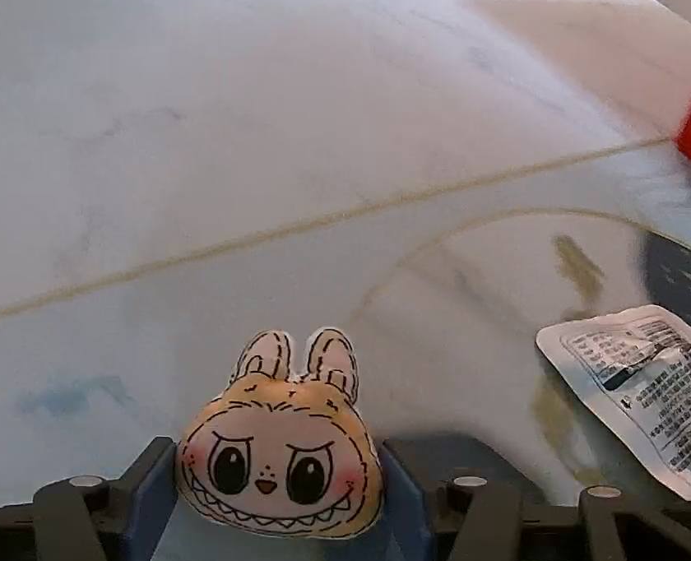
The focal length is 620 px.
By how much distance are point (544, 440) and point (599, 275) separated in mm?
86

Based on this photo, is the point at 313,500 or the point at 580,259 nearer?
the point at 313,500

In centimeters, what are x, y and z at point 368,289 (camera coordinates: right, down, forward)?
(0.8, 0.3, 21.6)

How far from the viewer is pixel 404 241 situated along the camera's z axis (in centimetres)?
23.5

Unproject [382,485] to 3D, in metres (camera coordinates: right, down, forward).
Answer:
(0.009, 0.045, 0.131)

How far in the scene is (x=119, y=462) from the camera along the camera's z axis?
16.0 cm

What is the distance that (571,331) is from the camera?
0.22 meters

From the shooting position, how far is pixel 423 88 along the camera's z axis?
1.040 ft

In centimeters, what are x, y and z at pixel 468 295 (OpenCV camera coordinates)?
(4.5, 0.5, 22.1)

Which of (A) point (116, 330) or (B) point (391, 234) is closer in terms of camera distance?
(A) point (116, 330)

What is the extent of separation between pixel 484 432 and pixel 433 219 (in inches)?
3.73

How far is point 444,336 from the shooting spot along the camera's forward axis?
0.21 meters

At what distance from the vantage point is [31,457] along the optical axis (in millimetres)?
155

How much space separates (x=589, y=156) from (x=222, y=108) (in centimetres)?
18.6

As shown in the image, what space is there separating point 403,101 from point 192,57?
114 mm

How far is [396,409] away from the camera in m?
0.19

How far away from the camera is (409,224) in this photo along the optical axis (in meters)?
0.24

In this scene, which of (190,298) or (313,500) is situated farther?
(190,298)

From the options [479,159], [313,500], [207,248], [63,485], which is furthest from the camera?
[479,159]

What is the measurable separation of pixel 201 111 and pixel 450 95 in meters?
0.13

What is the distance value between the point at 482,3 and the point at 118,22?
25.9cm

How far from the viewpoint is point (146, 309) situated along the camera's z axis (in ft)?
0.65

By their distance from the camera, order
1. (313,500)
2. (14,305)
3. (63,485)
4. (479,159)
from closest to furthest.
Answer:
1. (63,485)
2. (313,500)
3. (14,305)
4. (479,159)
